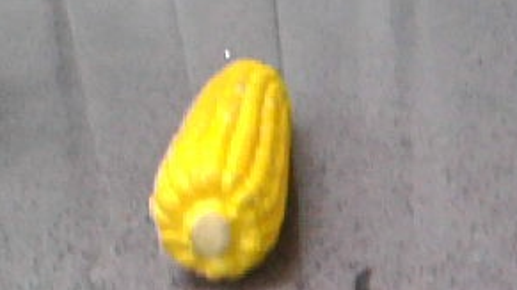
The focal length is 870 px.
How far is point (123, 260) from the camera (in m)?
0.348
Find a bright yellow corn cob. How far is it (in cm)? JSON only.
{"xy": [217, 203], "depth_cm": 30.6}
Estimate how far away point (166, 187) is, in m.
0.313
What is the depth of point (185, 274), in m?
0.336
